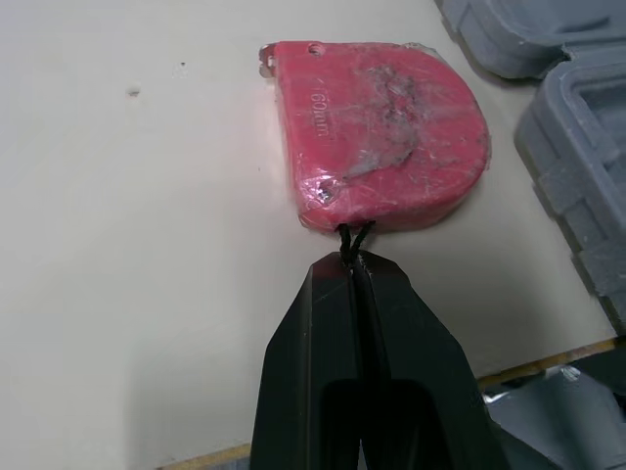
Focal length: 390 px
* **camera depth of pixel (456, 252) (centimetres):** 10.5
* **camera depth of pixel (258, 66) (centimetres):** 12.3
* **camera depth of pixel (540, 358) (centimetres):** 9.7
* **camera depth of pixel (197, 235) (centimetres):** 9.9
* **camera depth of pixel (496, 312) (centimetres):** 9.9
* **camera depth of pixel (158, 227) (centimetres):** 9.9
